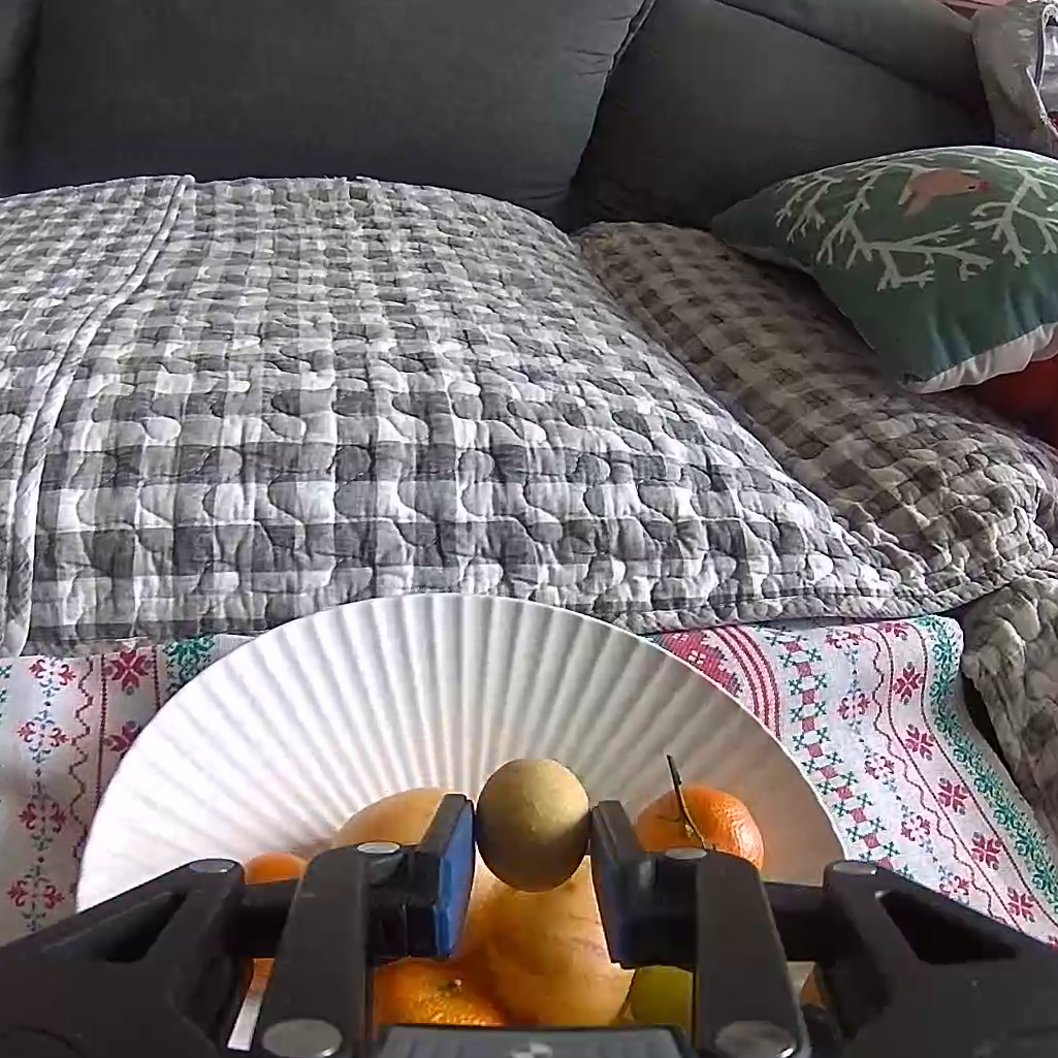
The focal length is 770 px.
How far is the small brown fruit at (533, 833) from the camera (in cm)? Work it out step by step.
True size ≈ 2.7 cm
Edge pixels: (533, 758), (533, 892)
Apparent size = 892 - 758 = 134 px
Depth = focal length × true size / apparent size = 770 × 2.7 / 134 = 15.5 cm
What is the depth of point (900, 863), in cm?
26.0
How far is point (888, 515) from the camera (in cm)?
36.7
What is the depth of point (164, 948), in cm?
7.3
